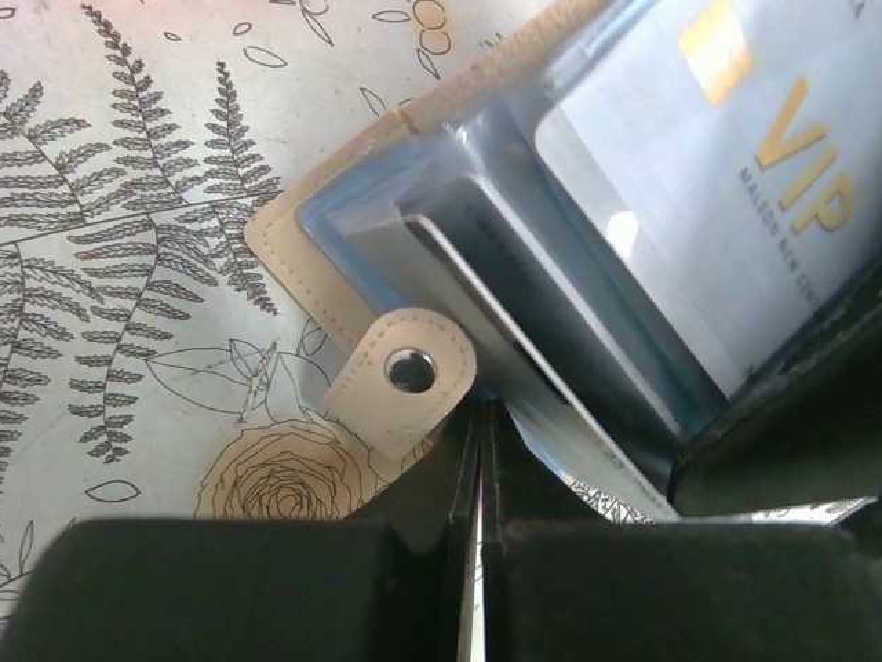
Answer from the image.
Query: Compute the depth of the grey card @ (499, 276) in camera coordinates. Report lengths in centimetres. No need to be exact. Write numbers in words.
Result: nine centimetres
